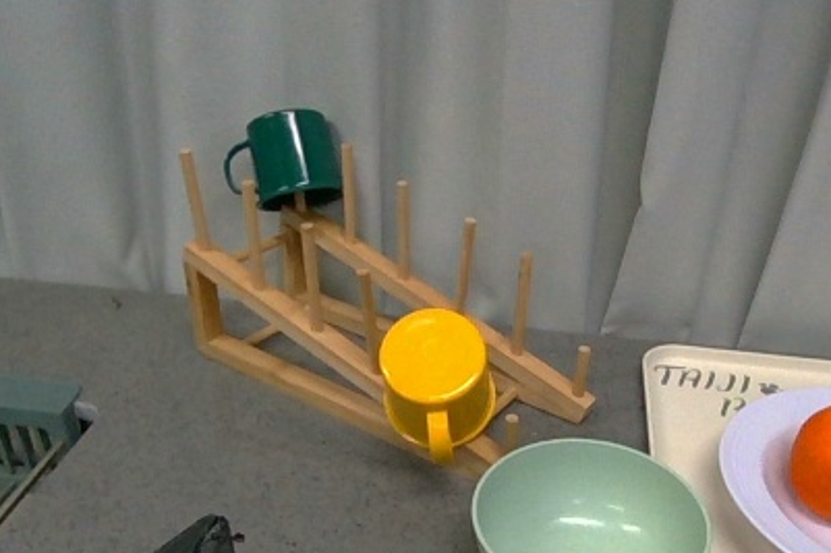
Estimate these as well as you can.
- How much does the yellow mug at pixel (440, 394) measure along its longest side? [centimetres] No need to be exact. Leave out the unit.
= 10
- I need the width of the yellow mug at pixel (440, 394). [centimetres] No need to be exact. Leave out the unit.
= 7
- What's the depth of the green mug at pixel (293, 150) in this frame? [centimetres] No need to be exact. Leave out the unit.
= 67
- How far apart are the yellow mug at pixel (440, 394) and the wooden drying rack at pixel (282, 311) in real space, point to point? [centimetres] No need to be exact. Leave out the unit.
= 17
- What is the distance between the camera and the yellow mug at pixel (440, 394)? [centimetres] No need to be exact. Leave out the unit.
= 51
